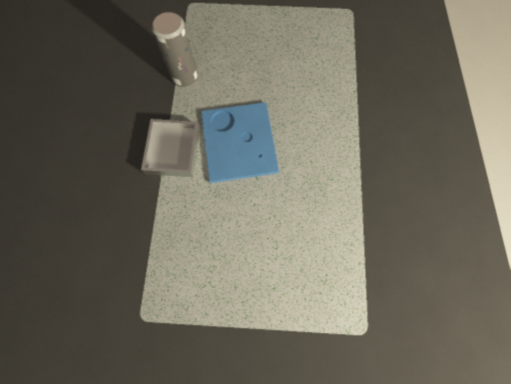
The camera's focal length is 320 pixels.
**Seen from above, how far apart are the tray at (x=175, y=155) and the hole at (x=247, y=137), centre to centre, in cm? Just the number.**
13.9

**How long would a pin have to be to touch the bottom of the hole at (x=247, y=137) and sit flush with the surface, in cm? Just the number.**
0.3

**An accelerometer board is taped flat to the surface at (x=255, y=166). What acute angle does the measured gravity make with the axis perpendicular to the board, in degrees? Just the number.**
0

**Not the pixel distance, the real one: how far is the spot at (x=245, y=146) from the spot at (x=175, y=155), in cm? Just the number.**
12.9

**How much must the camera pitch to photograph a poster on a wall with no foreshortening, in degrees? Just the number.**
73

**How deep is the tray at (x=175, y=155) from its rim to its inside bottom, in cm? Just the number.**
1.6

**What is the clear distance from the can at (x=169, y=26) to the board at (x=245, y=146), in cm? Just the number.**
6.5

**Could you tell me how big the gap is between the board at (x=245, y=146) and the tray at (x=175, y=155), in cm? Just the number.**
0.7

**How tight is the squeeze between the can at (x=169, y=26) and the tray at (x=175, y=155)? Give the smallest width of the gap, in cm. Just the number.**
8.5

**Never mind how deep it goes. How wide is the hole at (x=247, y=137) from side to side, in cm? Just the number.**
2.1

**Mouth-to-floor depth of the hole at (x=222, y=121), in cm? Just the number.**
0.6

